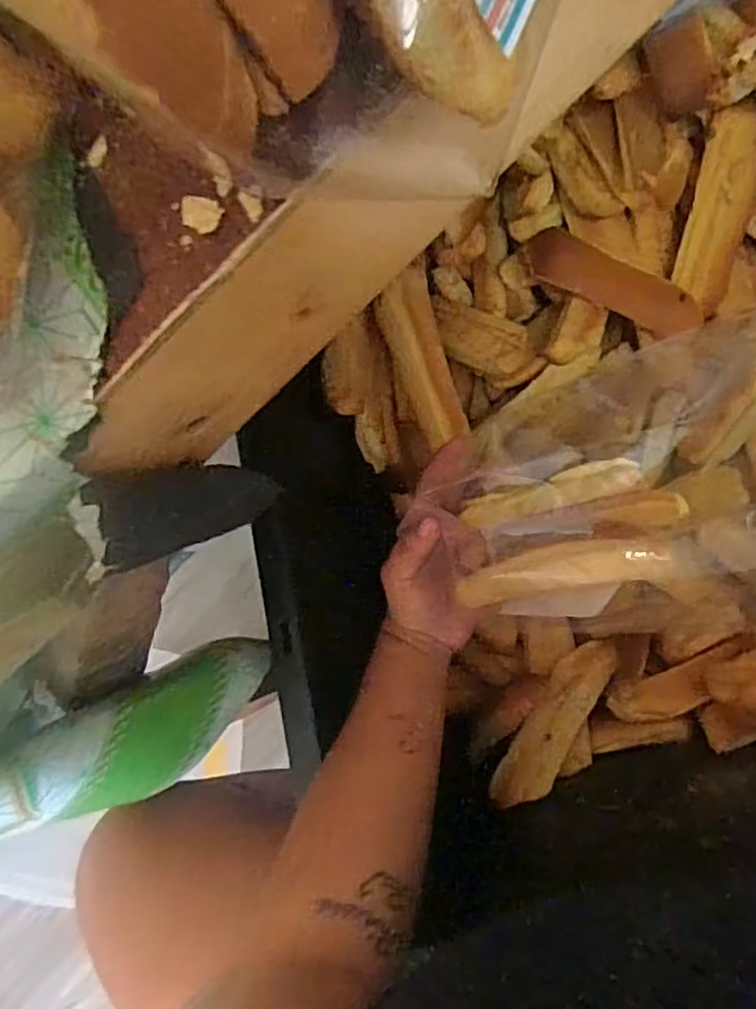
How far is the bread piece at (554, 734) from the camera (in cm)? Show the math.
Opposite edges: (599, 640), (508, 807)
True size ≈ 15.0 cm
Apparent size = √((599 − 508)² + (807 − 640)²) = 190 px
Focal length ≈ 690 px
Depth = focal length × true size / apparent size = 690 × 15.0 / 190 = 54.5 cm
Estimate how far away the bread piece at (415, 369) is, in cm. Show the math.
Opposite edges: (395, 278), (443, 446)
True size ≈ 13.4 cm
Apparent size = √((443 − 395)² + (446 − 278)²) = 175 px
Depth = focal length × true size / apparent size = 690 × 13.4 / 175 = 52.8 cm
